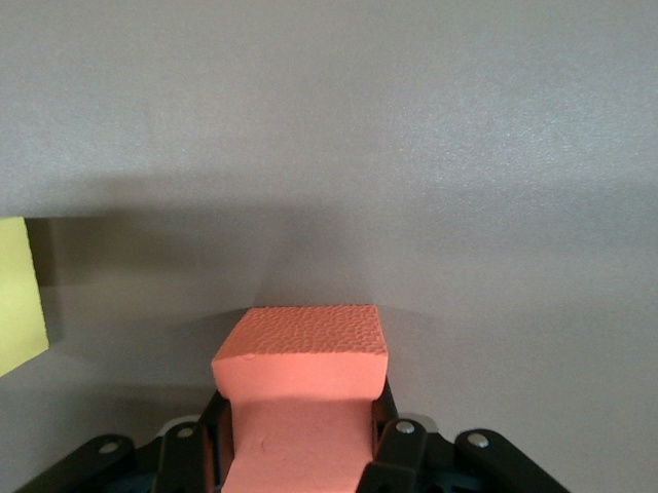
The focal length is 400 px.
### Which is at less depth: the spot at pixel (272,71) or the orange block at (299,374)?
the orange block at (299,374)

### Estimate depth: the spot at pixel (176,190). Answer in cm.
18.3 cm

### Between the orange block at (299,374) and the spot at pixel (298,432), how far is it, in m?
0.020 m

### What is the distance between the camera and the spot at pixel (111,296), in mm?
191 mm

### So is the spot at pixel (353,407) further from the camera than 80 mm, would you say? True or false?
true

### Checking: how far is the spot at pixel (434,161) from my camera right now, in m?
0.177 m

